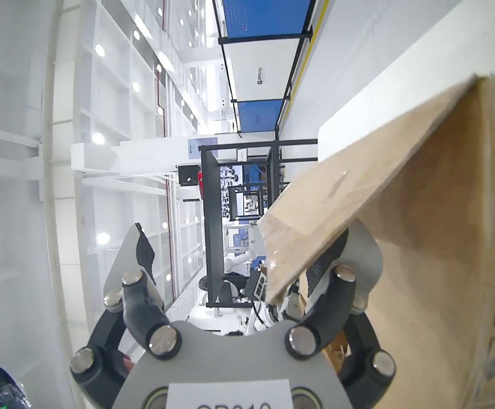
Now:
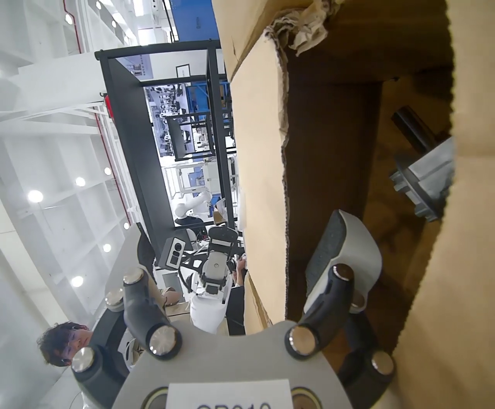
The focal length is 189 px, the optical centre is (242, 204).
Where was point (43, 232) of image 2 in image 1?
[99, 273]
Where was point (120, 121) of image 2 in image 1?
[204, 189]
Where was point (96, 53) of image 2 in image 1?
[199, 146]
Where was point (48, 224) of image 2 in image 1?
[105, 266]
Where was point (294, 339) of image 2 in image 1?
on the gripper
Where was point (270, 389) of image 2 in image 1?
on the gripper
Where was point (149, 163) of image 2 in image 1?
[216, 220]
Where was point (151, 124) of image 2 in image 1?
[220, 192]
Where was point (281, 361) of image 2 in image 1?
on the gripper
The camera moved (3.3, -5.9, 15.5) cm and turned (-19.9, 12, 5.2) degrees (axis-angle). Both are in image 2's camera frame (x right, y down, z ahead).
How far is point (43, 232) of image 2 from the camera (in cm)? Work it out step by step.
Same point in image 1: (99, 273)
Lens distortion: too large to triangulate
Estimated depth: about 323.9 cm
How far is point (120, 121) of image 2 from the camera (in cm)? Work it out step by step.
Same point in image 1: (204, 189)
Lens distortion: too large to triangulate
Estimated depth: about 58.4 cm
